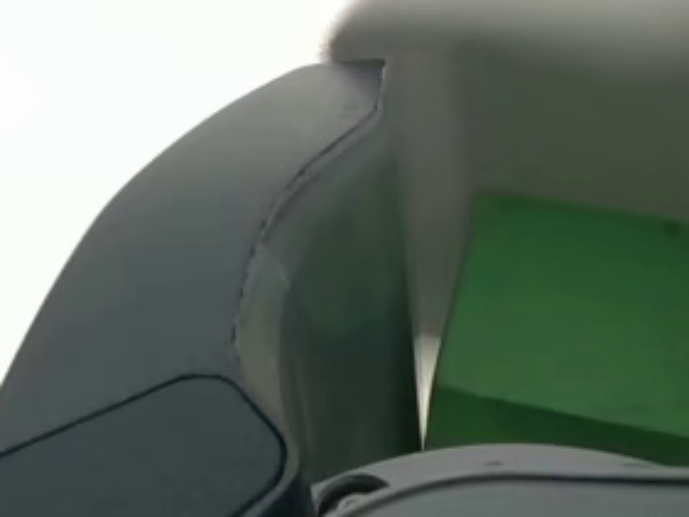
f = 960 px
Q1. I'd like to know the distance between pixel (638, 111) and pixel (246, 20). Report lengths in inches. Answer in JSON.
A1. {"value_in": 2.3}

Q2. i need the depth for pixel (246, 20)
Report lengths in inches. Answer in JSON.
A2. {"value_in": 5.5}

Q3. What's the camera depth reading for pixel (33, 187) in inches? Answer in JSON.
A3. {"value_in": 6.9}

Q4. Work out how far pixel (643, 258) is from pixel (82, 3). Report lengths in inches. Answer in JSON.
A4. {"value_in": 3.6}

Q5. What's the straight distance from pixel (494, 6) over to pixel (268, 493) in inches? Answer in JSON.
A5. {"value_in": 3.2}

